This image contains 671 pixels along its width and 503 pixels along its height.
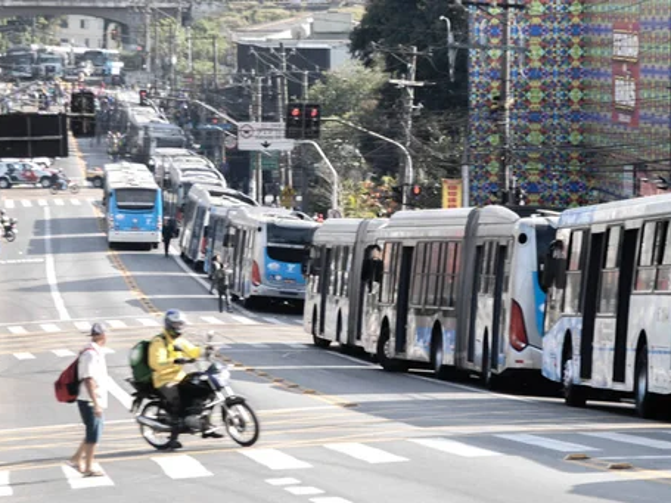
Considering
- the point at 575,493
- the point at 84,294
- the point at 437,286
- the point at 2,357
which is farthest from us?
the point at 84,294

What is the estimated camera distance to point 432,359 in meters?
33.8

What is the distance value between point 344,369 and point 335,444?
16220 mm

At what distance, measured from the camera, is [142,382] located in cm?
2048

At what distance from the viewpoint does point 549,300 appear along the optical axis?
28749 millimetres

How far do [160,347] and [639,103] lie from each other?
4520cm

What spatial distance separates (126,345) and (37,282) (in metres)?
26.5

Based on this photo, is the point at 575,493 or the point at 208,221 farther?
the point at 208,221

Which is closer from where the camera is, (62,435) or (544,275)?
(62,435)

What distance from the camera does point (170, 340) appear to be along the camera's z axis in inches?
799

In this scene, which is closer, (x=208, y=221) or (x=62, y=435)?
(x=62, y=435)

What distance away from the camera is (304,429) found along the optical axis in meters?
22.5

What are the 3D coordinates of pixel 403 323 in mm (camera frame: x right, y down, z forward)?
(1264, 1347, 35332)

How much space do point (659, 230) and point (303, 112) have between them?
125ft

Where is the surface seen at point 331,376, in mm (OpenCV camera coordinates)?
(-79, 2231, 33753)

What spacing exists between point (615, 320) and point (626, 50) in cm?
4145

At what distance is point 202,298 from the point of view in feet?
206

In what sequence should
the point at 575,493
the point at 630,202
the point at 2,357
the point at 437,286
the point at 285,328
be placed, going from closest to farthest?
the point at 575,493, the point at 630,202, the point at 437,286, the point at 2,357, the point at 285,328

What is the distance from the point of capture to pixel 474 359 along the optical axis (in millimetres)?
31571

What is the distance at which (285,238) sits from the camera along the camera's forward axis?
58.0m

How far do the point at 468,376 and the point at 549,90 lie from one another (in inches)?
1471

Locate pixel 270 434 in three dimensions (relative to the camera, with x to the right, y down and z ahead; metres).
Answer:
(-0.75, 2.12, 21.98)

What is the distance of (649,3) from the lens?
62582 millimetres
